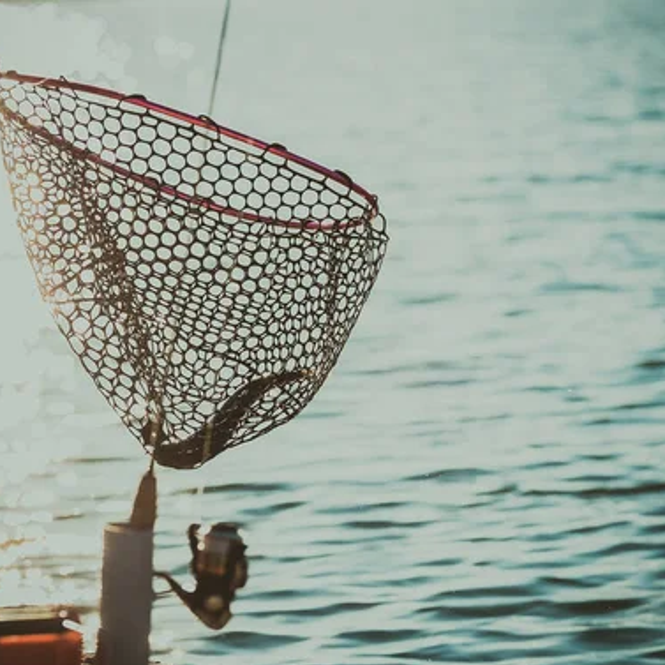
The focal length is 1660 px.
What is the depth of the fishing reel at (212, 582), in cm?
367.2
